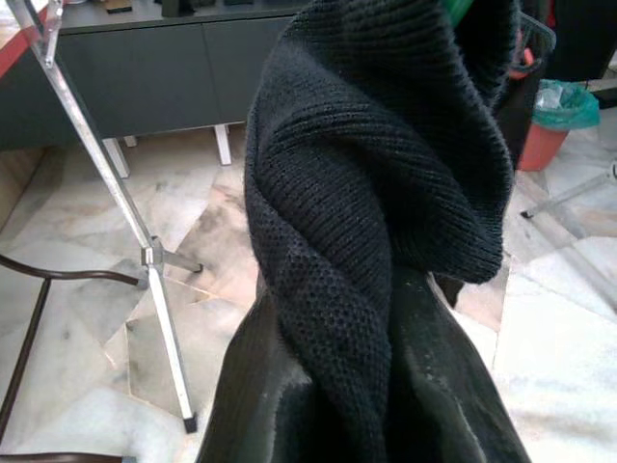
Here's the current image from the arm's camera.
> Say the depth of the point at [203, 264]. Report lengths in cm.
112.2
> What's the depth of the point at [44, 425] in this frame? Report lengths in cm.
80.9
> Which of the point at [106, 283] and the point at [354, 42] is at the greater distance from the camera?
point at [106, 283]
